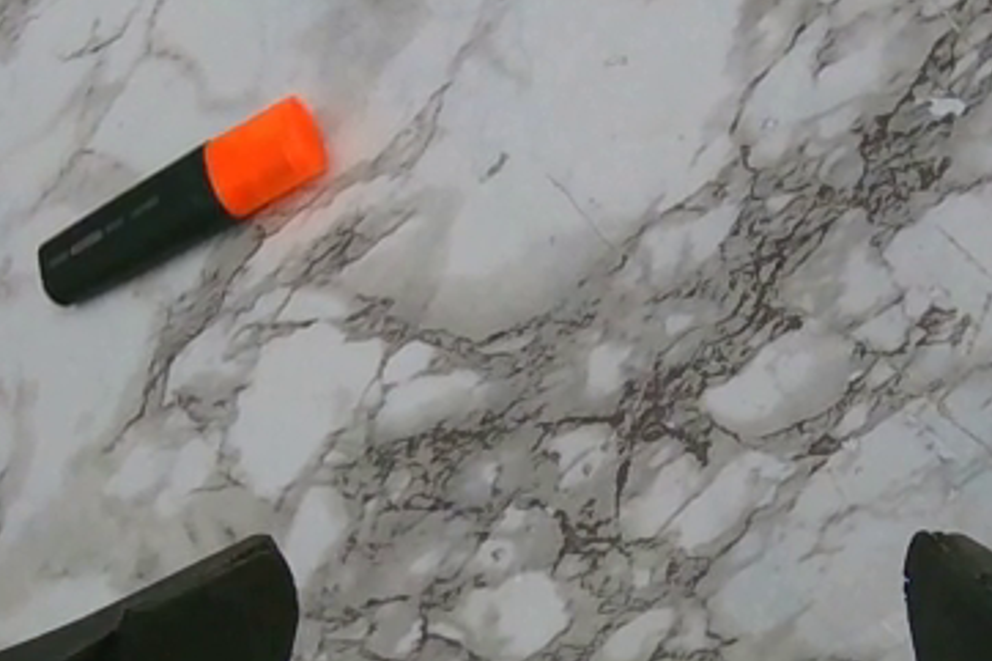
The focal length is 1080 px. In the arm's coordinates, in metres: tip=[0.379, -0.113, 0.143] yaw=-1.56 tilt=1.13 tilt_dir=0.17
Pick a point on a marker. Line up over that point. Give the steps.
Marker: at (176, 207)
Spot straight below the gripper: (778, 613)
Gap right in the picture ≈ -0.180 m
Gap up in the picture ≈ 0.126 m
Picture right, in the arm's axes = (cos(yaw), sin(yaw)) = (cos(-1.56), sin(-1.56)) = (0.011, -1.000)
Picture up, in the arm's axes = (-sin(yaw), cos(yaw)) = (1.000, 0.011)
Move = gap right · picture right + gap up · picture up = -0.180 · (0.011, -1.000) + 0.126 · (1.000, 0.011) = (0.124, 0.181) m
New position = tip + move = (0.379, -0.113) + (0.124, 0.181) = (0.503, 0.068) m
Length of the move = √(0.124² + 0.181²) = 0.219 m
Lined up before the move (within 0.02 m)? 0.219 ≥ 0.02, so no
